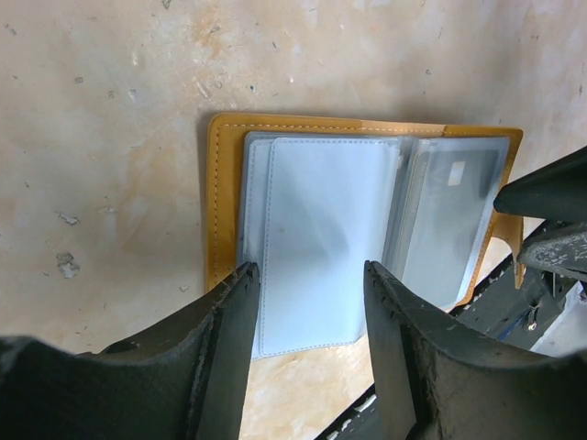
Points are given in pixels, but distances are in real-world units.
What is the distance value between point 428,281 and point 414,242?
0.095 ft

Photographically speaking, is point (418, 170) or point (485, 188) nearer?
point (418, 170)

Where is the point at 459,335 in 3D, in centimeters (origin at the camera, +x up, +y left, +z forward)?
(-2.4, -3.4, 7.9)

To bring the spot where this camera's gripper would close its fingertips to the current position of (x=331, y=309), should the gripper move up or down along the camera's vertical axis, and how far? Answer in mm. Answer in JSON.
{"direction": "down", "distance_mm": 20}

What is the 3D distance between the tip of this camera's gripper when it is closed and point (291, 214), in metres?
0.02

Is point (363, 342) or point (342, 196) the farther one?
point (363, 342)

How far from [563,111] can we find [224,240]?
249mm

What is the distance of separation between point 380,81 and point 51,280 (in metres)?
0.14

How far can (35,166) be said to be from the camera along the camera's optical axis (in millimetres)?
112

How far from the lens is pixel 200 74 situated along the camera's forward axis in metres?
0.13

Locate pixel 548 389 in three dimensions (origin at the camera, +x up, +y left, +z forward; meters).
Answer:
(-0.017, -0.026, 0.039)

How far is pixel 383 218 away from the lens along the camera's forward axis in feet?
0.56

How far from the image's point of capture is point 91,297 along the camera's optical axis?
13.1cm

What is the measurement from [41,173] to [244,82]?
0.223 feet

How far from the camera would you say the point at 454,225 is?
18.9cm

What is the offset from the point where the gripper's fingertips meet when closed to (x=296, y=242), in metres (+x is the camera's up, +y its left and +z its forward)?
(0.010, 0.004, 0.007)

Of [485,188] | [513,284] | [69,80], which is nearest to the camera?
[69,80]

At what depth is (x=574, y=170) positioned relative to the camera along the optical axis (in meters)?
0.17

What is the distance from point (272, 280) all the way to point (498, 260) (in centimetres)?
19.0

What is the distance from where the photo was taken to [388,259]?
0.596 feet

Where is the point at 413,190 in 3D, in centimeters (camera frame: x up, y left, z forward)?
(1.3, -5.2, 16.9)

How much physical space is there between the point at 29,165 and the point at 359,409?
213mm

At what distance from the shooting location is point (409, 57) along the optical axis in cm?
17.2

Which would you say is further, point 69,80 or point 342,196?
point 342,196

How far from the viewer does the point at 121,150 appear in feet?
0.40

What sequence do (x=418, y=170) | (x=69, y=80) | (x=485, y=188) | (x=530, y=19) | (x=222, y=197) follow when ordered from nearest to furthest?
(x=69, y=80) → (x=222, y=197) → (x=418, y=170) → (x=485, y=188) → (x=530, y=19)

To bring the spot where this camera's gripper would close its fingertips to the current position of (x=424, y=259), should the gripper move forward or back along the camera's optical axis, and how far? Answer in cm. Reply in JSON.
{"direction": "forward", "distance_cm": 4.0}
